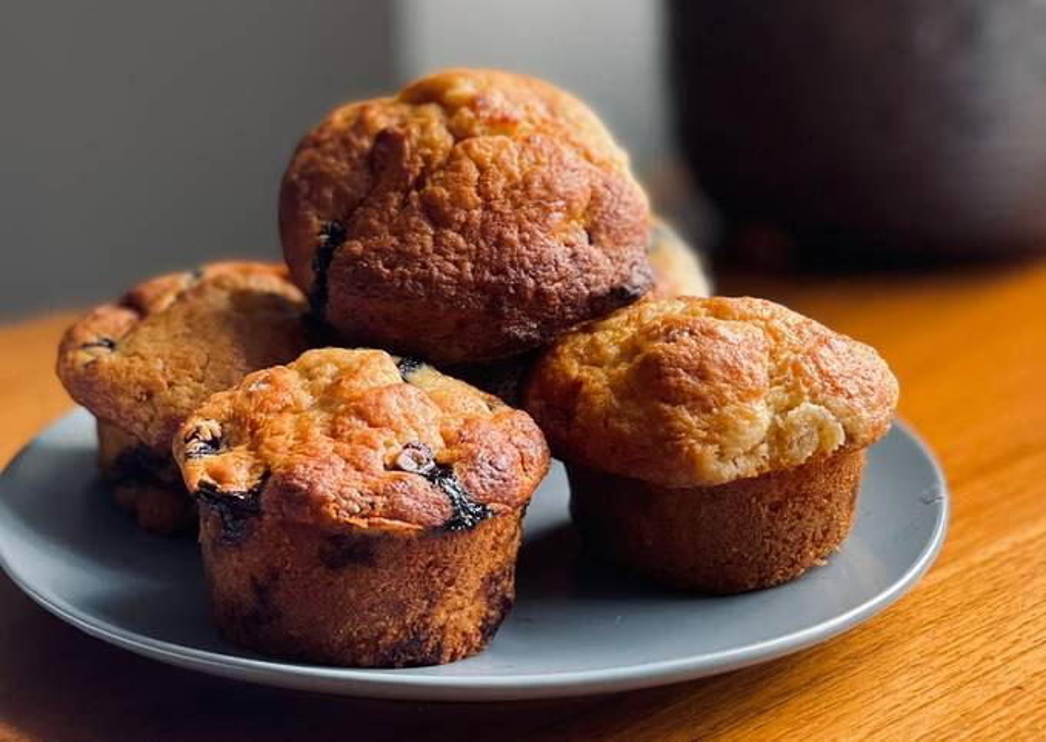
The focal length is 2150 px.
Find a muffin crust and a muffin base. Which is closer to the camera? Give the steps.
Muffin crust: pixel (462, 217), depth ≈ 43.6 cm
Muffin base: pixel (360, 587), depth ≈ 39.2 cm
Comparison: 39.2 < 43.6
Answer: muffin base
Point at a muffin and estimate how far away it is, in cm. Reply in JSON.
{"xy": [712, 436], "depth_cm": 41.2}
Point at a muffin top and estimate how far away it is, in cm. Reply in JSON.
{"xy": [359, 447], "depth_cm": 39.7}
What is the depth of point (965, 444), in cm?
54.0
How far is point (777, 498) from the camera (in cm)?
42.7
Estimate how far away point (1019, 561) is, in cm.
46.1
